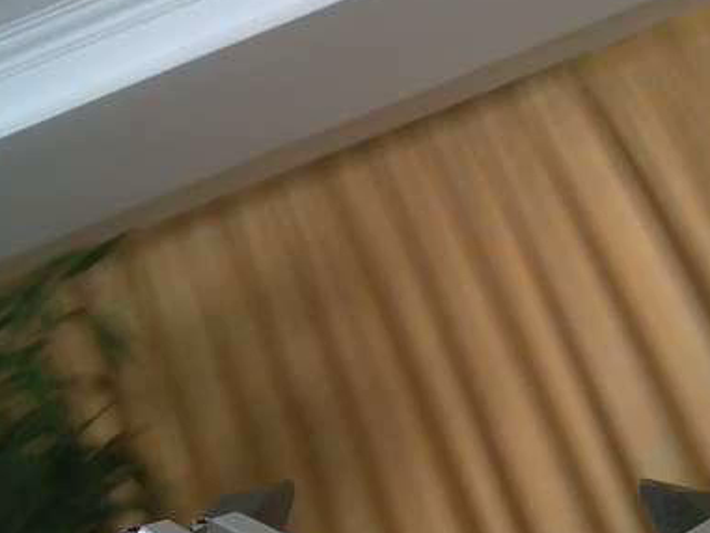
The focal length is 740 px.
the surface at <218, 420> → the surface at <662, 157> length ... 1.07 metres
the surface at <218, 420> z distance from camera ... 1.52 metres
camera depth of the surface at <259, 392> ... 1.52 metres
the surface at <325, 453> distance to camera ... 1.45 metres
